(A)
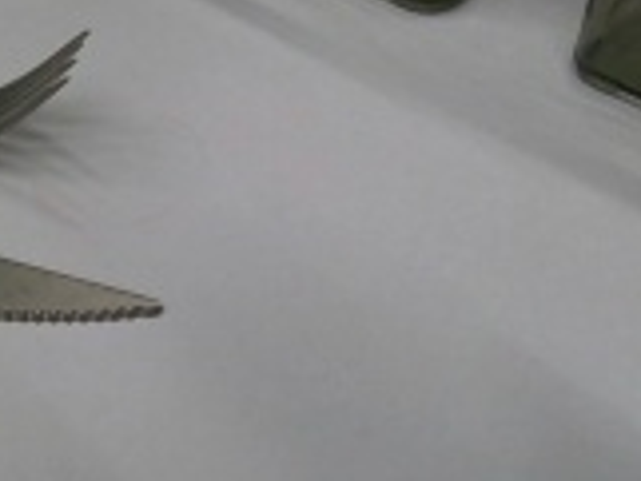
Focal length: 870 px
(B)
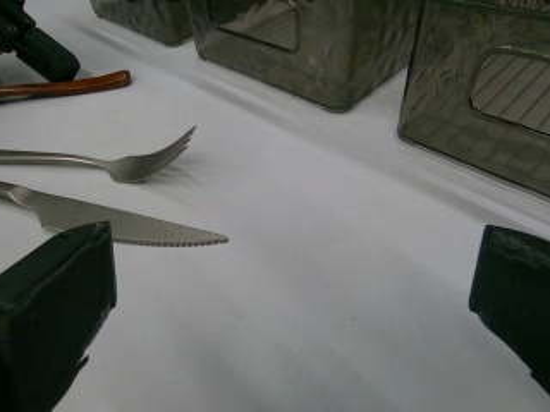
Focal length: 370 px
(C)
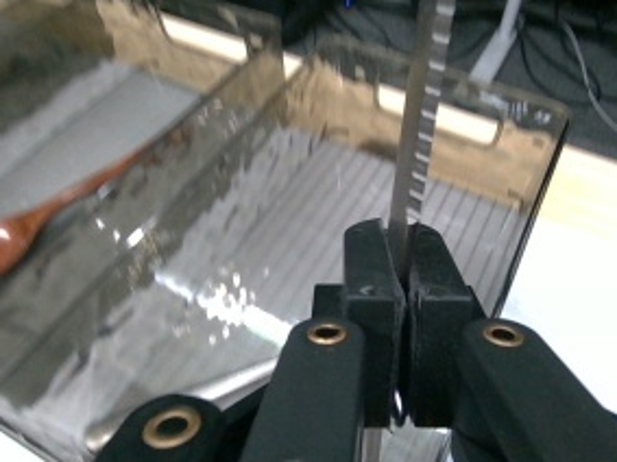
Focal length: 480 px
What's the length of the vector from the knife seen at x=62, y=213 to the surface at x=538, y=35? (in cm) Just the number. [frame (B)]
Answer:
22.7
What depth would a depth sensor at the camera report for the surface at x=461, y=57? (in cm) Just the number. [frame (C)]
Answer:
145.0
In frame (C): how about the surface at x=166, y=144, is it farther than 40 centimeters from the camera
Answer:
Nope.
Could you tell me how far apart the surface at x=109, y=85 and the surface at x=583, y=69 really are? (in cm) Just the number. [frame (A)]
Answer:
11.3
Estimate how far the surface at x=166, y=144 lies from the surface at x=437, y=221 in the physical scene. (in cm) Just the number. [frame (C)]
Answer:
16.8
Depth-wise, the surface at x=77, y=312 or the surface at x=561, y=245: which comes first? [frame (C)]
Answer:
surface at x=77, y=312
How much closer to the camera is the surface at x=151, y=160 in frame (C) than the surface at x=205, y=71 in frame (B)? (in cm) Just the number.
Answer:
4.1
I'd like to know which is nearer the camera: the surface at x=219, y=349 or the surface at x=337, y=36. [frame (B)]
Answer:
surface at x=219, y=349
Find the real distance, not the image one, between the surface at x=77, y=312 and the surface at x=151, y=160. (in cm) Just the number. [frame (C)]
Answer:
8.7
